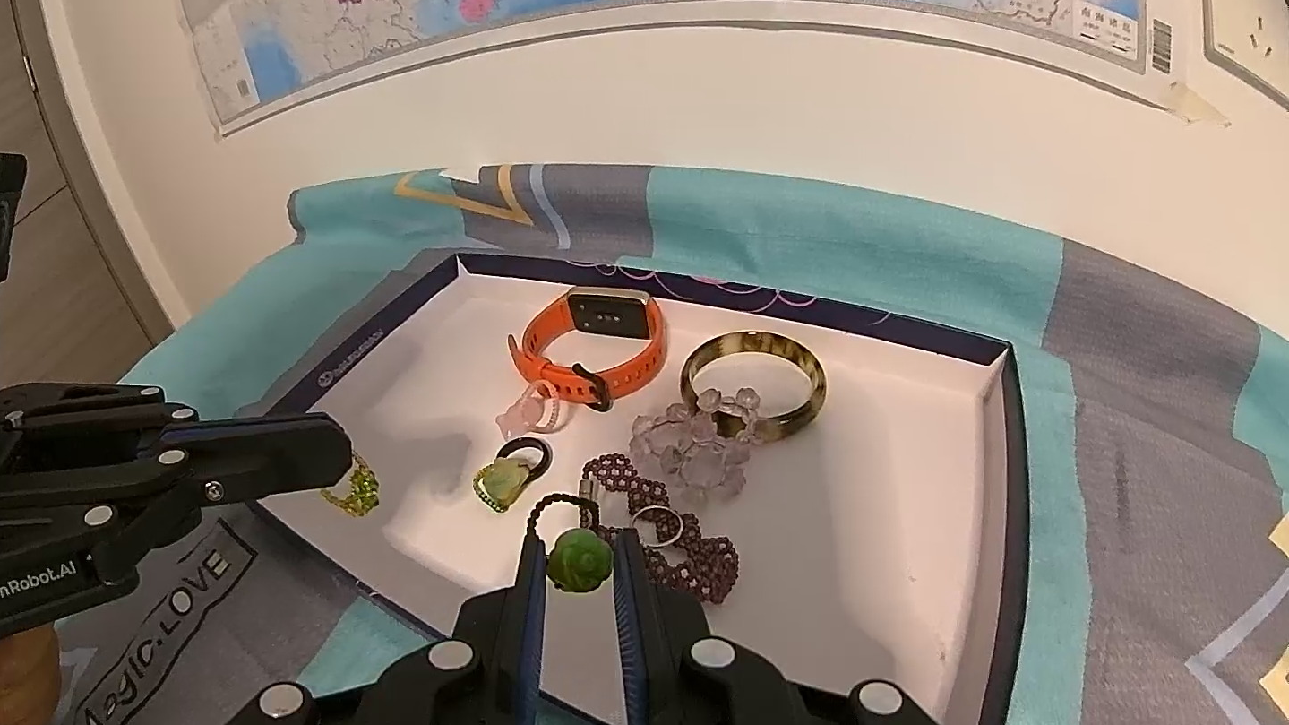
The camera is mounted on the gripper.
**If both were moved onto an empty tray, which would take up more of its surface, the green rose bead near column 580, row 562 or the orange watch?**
the orange watch

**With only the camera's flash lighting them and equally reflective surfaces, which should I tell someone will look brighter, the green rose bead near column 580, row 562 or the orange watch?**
the green rose bead

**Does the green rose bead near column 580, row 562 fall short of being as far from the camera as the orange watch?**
yes

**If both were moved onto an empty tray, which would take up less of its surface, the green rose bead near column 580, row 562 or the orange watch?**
the green rose bead

